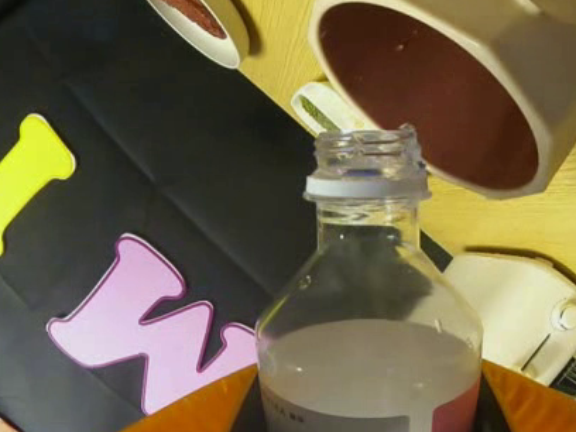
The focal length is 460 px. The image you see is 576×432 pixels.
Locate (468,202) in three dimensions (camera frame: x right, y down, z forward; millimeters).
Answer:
(196, -15, 478)

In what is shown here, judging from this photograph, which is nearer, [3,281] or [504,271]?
[504,271]

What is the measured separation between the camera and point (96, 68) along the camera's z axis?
31.12 inches

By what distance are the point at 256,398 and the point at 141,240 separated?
68.0cm

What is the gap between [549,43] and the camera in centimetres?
9.4

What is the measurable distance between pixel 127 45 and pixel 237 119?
0.945 feet

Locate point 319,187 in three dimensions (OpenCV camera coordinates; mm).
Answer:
(7, -8, 109)

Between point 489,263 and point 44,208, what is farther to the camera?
point 44,208

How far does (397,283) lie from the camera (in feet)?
0.346

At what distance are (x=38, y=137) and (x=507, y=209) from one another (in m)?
0.804

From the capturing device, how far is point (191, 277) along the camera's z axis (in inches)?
29.68

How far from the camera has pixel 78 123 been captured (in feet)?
2.570

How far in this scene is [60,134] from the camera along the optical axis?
0.784 m

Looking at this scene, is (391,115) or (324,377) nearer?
(324,377)

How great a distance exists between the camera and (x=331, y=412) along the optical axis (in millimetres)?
97

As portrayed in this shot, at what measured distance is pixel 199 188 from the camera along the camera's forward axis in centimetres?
76.4

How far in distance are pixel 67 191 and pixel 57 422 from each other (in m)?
0.523
